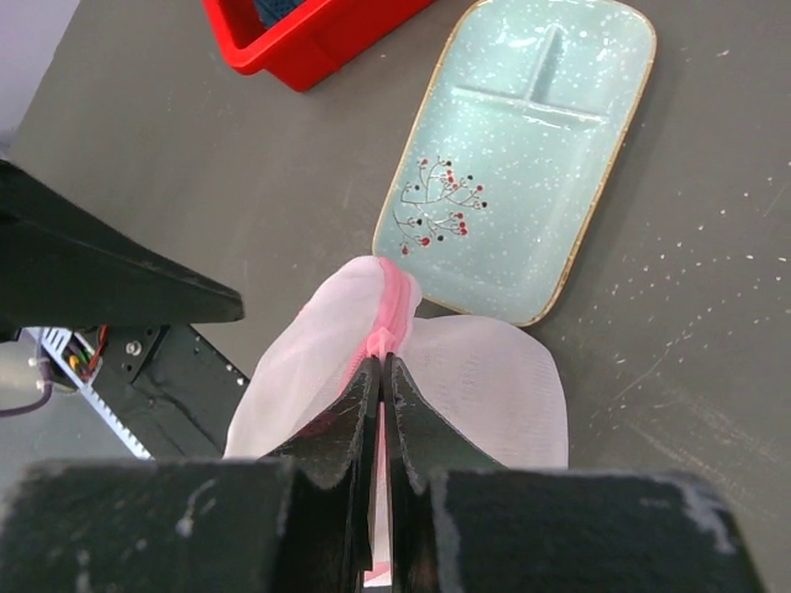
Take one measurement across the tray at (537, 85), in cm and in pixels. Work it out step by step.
Physical size ~ 13.6 cm
Opposite edges: (420, 110), (604, 183)
Size in pixels = sqrt((604 - 420)**2 + (183 - 110)**2) = 198 px
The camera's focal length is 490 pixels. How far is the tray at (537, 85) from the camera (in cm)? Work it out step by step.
Depth = focal length * physical size / size in pixels = 490 * 13.6 / 198 = 33.7 cm
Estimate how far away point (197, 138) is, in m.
0.459
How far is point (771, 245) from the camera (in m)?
0.279
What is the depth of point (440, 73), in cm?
34.1
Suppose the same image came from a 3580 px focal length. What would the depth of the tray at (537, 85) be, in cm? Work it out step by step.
Depth = focal length * physical size / size in pixels = 3580 * 13.6 / 198 = 245.9 cm
